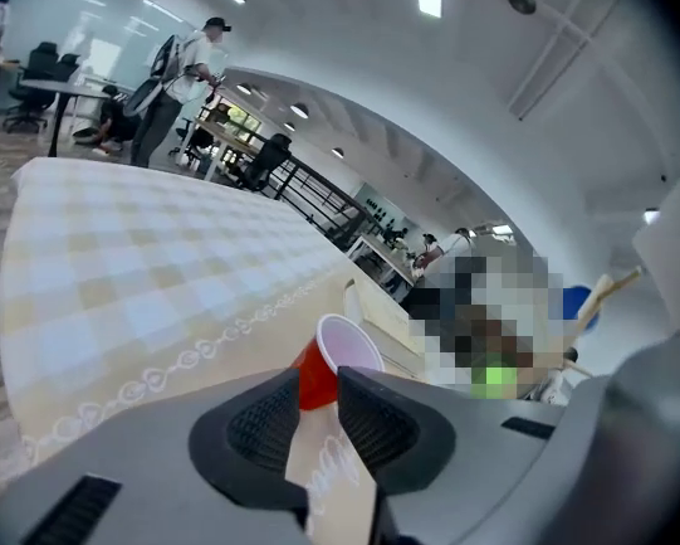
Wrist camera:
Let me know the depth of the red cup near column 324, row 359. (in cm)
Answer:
about 12.4 cm
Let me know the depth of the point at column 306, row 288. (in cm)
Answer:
about 34.0 cm
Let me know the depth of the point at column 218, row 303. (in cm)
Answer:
about 17.9 cm
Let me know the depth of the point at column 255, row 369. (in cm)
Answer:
about 15.5 cm
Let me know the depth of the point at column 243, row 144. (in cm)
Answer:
about 219.3 cm
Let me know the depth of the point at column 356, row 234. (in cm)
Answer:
about 273.0 cm
